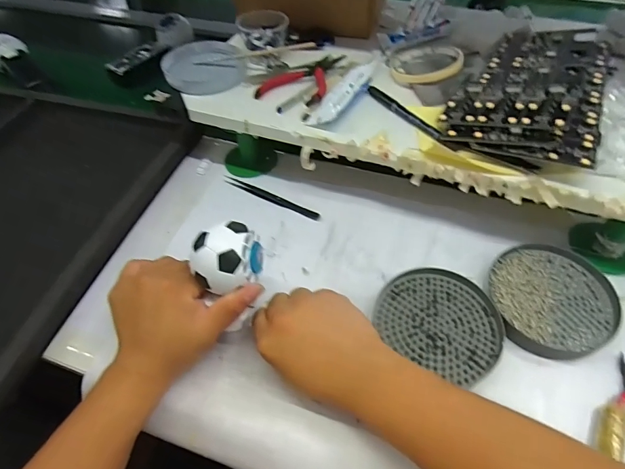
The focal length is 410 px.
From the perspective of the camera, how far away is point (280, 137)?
1.451ft

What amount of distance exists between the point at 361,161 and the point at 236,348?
0.23 meters

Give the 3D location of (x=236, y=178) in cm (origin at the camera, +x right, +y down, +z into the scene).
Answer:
(-9.6, -7.1, 51.7)

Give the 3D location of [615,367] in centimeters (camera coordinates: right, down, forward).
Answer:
(26.4, 11.6, 35.3)

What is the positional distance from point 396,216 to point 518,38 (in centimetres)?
28.7

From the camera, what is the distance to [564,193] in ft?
1.18

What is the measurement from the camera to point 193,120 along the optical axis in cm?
48.1

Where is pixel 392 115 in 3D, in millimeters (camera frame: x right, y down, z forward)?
(87, -129, 442)

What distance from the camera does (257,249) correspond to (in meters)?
0.35

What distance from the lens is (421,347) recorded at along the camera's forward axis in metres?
0.36

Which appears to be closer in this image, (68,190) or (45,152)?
(45,152)

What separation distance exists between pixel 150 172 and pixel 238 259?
231 millimetres

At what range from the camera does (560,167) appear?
380mm

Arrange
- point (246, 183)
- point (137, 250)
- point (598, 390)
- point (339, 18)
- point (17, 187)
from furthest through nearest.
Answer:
point (17, 187) > point (339, 18) > point (246, 183) > point (137, 250) > point (598, 390)

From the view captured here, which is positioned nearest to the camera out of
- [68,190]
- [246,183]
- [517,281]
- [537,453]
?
[537,453]

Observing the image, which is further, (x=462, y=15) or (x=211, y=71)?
(x=462, y=15)

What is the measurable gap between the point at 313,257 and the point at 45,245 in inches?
24.24

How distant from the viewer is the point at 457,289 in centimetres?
39.7

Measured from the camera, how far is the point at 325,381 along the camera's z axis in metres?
0.30

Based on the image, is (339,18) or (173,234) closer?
(173,234)

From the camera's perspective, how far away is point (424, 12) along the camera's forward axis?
2.013 ft

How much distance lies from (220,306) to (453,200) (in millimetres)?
294

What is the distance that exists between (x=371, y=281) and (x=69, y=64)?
949mm
